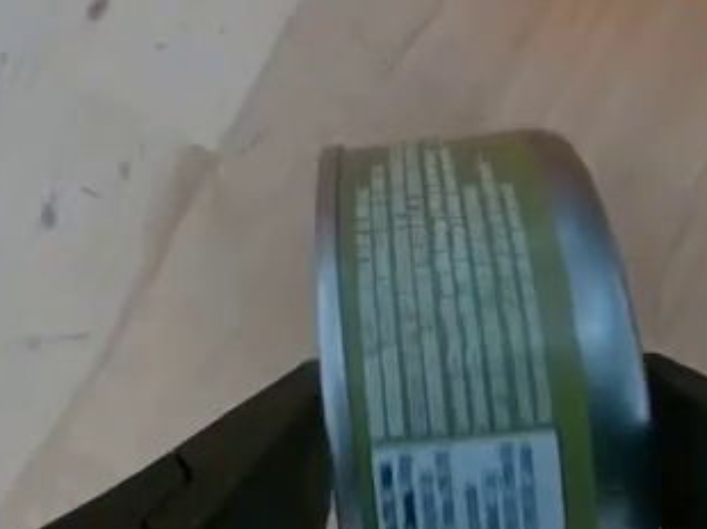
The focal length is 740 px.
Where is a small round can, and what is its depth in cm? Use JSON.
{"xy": [473, 402], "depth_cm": 8.0}
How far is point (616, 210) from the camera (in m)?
0.159
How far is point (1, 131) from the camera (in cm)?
15.8
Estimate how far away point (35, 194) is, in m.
0.159
